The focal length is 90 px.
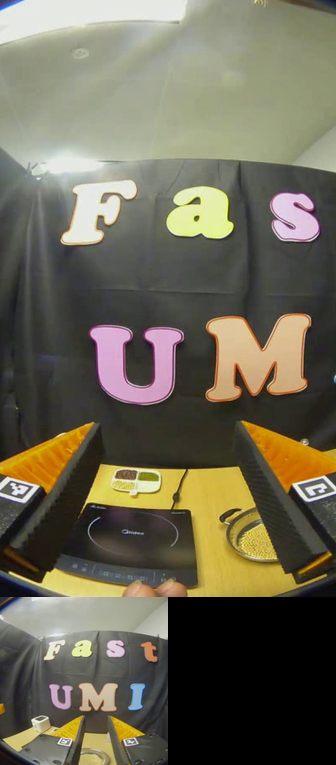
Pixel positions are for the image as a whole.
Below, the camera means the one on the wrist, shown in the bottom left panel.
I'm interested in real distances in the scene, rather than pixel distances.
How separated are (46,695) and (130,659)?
1.007 m

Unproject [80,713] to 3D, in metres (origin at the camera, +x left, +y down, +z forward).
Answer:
(0.043, 0.370, 0.795)

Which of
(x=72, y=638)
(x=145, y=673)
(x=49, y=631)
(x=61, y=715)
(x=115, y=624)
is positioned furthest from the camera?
(x=49, y=631)

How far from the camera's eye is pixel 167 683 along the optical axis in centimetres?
63.1

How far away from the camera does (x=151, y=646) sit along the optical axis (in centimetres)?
72.2

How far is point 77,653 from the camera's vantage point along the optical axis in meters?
0.883

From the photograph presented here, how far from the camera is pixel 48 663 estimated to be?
3.068 ft

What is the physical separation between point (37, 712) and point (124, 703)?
1026 millimetres

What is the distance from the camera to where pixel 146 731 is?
0.651 metres

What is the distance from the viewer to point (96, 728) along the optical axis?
765 millimetres

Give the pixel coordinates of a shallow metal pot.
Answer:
(92, 761)

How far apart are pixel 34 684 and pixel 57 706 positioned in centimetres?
42.8

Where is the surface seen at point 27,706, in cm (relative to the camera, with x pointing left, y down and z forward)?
(73.0, 35.6, 85.1)

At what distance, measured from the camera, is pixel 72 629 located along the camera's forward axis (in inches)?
84.44

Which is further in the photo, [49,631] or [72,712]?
[49,631]

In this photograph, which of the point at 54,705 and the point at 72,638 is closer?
the point at 54,705

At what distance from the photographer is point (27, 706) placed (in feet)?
2.796

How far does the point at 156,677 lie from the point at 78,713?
3.173ft
